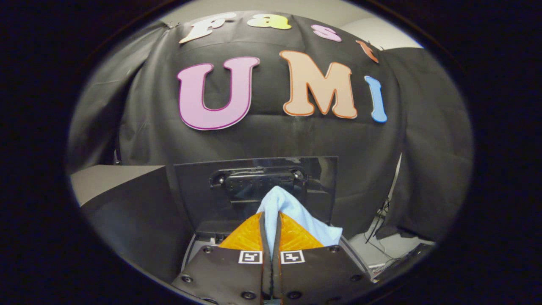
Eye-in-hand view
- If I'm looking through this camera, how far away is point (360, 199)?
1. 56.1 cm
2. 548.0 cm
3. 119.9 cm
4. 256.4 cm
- 1
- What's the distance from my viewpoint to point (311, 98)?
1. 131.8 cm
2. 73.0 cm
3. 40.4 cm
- 3
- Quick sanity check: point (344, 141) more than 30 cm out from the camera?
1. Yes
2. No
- 1
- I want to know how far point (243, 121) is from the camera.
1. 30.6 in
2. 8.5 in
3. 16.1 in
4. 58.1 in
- 3
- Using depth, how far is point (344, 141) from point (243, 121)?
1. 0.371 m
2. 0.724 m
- 1
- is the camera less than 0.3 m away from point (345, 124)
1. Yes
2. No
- 2
